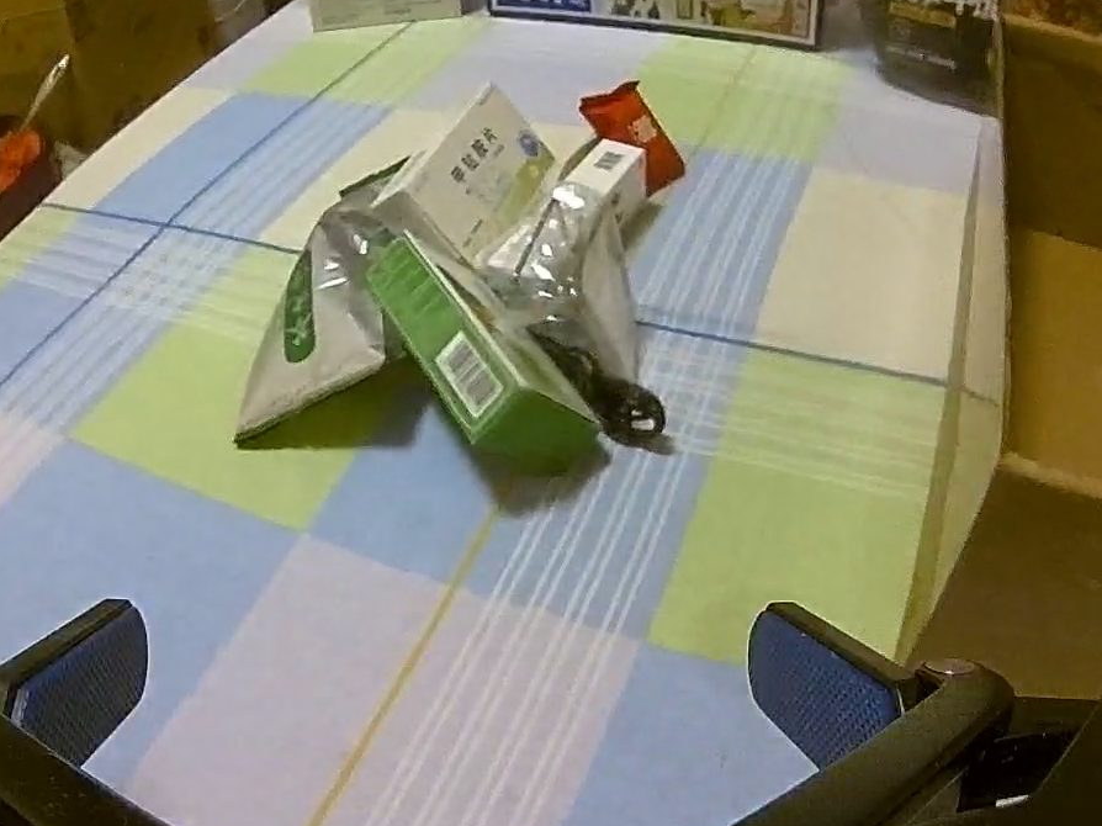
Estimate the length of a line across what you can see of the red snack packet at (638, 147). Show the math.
Actual size ≈ 6.5 cm
Opposite edges: (605, 93), (664, 189)
Size in the image = √((664 - 605)² + (189 - 93)²) = 113 px
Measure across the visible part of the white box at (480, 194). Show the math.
Actual size ≈ 5.4 cm
Opposite edges: (433, 146), (510, 225)
Size in the image = √((510 - 433)² + (225 - 146)²) = 110 px
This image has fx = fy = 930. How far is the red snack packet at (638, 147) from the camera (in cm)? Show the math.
Depth = focal length × actual size / size in the image = 930 × 6.5 / 113 = 53.5 cm
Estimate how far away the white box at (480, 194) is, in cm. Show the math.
Depth = focal length × actual size / size in the image = 930 × 5.4 / 110 = 45.7 cm
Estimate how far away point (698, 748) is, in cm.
28.5
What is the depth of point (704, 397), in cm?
39.8
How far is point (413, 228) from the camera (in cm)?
43.1
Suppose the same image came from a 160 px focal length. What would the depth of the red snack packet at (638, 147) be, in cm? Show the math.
Depth = focal length × actual size / size in the image = 160 × 6.5 / 113 = 9.2 cm
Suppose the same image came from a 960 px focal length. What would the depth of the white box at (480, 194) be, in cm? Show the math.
Depth = focal length × actual size / size in the image = 960 × 5.4 / 110 = 47.1 cm
